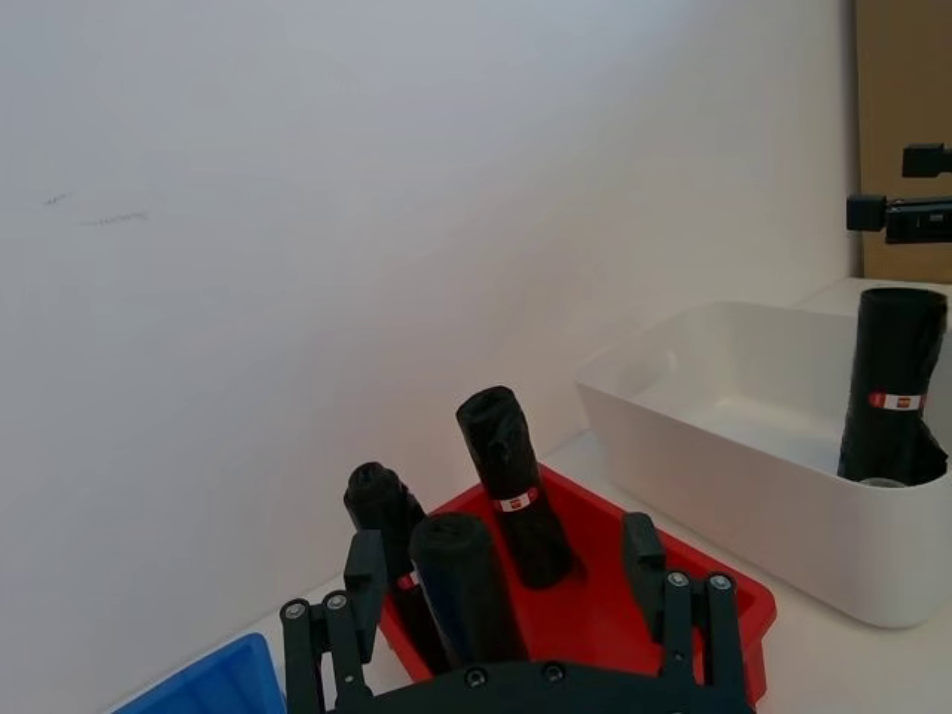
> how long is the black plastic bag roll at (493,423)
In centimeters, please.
15.8 cm.
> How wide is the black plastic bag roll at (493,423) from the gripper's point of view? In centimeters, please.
3.8 cm.
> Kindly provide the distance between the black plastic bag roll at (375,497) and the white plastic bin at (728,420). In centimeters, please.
39.3 cm.
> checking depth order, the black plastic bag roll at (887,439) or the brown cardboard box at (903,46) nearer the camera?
The black plastic bag roll.
